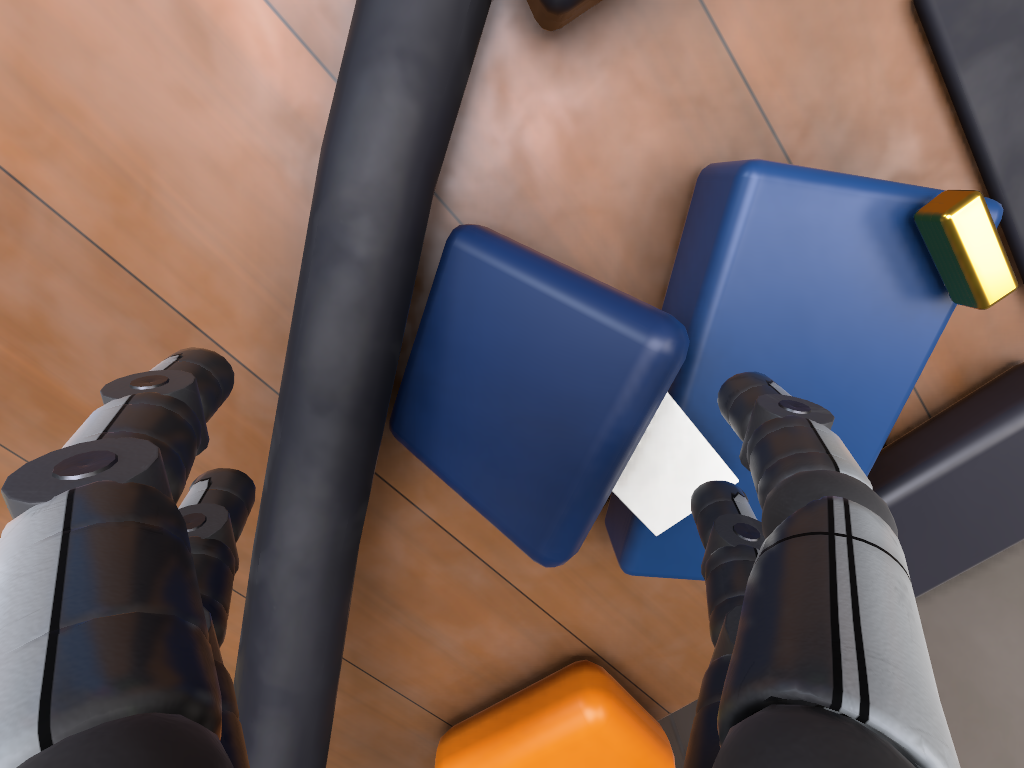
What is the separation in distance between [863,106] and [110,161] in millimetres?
351

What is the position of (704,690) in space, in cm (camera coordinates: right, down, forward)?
(3.6, 5.7, 8.6)

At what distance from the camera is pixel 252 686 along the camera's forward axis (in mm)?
212

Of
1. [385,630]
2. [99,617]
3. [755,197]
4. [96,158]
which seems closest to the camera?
[99,617]

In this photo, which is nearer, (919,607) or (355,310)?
(355,310)

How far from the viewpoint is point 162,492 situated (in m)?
0.072

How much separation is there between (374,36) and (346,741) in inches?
19.18

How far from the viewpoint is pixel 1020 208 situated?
0.233 metres

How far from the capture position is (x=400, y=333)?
21.3 centimetres

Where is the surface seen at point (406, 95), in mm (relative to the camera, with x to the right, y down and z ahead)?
(-40, -111, 177)

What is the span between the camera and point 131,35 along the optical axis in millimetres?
194

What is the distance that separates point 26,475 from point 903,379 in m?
0.299

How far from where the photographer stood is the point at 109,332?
0.242 m

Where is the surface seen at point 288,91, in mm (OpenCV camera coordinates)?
(-99, -129, 205)

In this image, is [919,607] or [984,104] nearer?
[984,104]

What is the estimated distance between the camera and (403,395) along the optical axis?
0.232 m

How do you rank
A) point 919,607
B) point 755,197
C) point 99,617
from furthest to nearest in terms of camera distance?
point 919,607
point 755,197
point 99,617

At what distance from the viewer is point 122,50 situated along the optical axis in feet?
0.642

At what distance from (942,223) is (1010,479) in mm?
193

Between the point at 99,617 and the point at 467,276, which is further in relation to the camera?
the point at 467,276

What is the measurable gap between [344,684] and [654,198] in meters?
0.404

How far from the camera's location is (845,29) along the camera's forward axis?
20.6 centimetres

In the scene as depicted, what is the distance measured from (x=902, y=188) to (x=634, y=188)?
0.353ft
